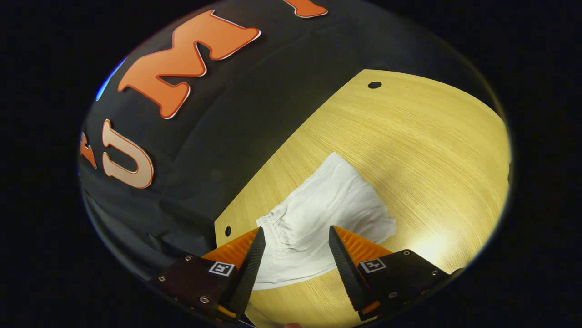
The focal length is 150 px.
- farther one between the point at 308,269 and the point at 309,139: the point at 309,139
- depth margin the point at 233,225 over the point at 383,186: 24.2 centimeters
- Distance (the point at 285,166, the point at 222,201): 37.0 centimeters
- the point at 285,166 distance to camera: 48.6 centimeters
